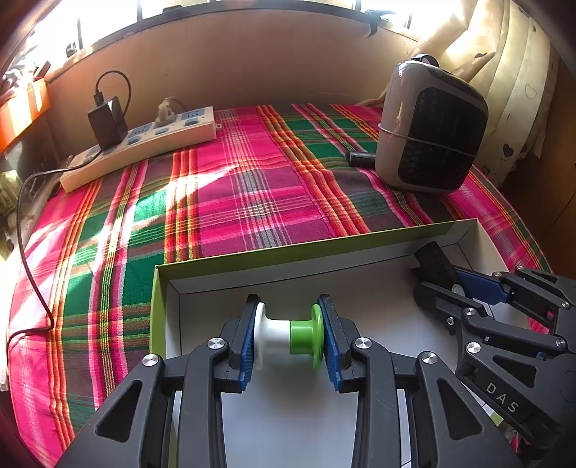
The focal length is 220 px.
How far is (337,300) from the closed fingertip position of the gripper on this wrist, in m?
0.031

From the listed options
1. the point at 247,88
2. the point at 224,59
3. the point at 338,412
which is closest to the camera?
the point at 338,412

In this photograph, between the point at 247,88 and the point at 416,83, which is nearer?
the point at 416,83

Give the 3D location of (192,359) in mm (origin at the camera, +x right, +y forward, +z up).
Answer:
(-34, 65, -40)

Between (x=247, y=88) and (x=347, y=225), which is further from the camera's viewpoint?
(x=247, y=88)

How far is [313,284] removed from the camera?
5.43 inches

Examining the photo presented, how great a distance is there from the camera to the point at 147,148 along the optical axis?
218 mm

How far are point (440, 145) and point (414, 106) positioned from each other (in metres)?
0.046

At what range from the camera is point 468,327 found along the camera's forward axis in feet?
0.242

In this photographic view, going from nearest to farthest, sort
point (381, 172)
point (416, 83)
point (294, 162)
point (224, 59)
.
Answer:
point (416, 83), point (381, 172), point (294, 162), point (224, 59)

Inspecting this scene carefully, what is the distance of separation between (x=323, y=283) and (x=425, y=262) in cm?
7.2

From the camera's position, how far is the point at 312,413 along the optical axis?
93 millimetres

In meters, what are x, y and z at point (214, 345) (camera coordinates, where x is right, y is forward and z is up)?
(-0.028, 0.074, -0.038)

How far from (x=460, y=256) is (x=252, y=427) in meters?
0.207

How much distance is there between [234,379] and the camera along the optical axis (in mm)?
63

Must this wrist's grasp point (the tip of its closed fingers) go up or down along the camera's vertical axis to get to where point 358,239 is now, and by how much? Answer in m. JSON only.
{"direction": "up", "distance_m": 0.038}

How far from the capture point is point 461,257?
156 mm

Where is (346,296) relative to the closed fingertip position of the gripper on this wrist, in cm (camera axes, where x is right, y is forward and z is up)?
(3.7, 0.4, 0.2)

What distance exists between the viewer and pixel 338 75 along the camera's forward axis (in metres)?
0.346

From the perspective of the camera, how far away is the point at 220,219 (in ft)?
0.554

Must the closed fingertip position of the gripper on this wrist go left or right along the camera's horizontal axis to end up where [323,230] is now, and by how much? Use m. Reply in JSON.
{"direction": "right", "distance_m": 0.027}

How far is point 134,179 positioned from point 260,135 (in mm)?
166

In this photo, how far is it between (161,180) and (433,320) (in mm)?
273

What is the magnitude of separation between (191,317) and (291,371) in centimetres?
6.7

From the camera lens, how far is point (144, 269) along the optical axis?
0.454 ft

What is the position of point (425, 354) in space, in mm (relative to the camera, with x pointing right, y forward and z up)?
(50, 62, -40)
